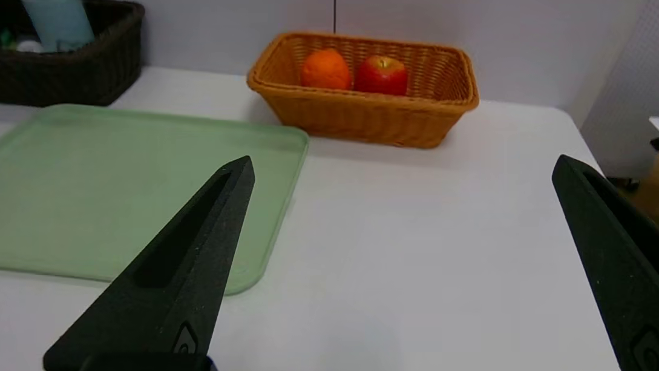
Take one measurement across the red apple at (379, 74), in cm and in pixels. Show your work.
Real span ~ 7.0 cm
Edges: (357, 72), (407, 77)
Span in pixels = sqrt((407 - 357)**2 + (77 - 72)**2) = 50 px
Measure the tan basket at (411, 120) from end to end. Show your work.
Real span ~ 28.0 cm
Edges: (248, 77), (478, 101)
Span in pixels = sqrt((478 - 248)**2 + (101 - 77)**2) = 231 px
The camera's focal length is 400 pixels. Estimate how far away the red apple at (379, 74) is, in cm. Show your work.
Depth = focal length * real span / span in pixels = 400 * 7.0 / 50 = 56.0 cm
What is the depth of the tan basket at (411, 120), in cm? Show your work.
Depth = focal length * real span / span in pixels = 400 * 28.0 / 231 = 48.5 cm
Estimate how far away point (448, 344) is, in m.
0.329
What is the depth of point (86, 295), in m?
0.337
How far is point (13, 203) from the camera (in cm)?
41.0
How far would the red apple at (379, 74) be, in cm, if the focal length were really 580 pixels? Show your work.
Depth = focal length * real span / span in pixels = 580 * 7.0 / 50 = 81.2 cm
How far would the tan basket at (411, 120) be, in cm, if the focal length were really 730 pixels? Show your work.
Depth = focal length * real span / span in pixels = 730 * 28.0 / 231 = 88.5 cm
